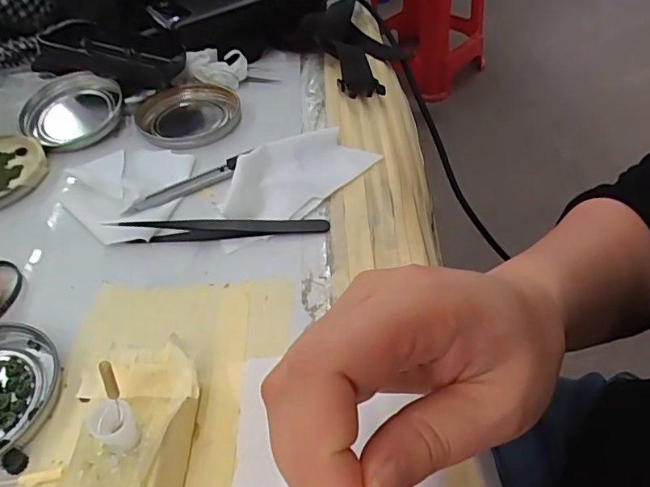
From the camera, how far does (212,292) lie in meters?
0.286

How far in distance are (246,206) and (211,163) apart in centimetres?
6.6

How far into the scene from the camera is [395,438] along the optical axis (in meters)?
0.135

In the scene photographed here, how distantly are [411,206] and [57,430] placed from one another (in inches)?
8.81

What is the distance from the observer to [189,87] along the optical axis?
0.427 m

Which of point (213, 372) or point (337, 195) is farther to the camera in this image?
point (337, 195)

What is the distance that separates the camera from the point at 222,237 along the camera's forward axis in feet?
1.022

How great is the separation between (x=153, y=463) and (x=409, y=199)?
21.0 centimetres

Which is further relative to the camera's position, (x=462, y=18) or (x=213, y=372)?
(x=462, y=18)

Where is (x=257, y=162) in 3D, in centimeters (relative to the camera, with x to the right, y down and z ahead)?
(-4.3, -5.2, 33.3)

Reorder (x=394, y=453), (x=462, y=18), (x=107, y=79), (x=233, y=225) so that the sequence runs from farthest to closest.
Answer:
1. (x=462, y=18)
2. (x=107, y=79)
3. (x=233, y=225)
4. (x=394, y=453)

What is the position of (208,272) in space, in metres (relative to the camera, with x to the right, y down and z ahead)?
(-0.066, 0.017, 0.296)

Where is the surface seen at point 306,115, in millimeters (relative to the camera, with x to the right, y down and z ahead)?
(-14, -102, 407)

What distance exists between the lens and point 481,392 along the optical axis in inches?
5.96

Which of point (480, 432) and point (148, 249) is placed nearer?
point (480, 432)

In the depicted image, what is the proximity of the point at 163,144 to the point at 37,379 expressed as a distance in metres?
0.190

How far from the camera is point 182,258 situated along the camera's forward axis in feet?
1.005

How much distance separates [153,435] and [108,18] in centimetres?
37.4

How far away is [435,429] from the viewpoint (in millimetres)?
141

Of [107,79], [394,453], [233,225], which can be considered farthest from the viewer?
[107,79]

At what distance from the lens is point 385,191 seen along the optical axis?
12.79 inches

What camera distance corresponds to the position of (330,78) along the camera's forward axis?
1.402 ft

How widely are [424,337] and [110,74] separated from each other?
14.44 inches
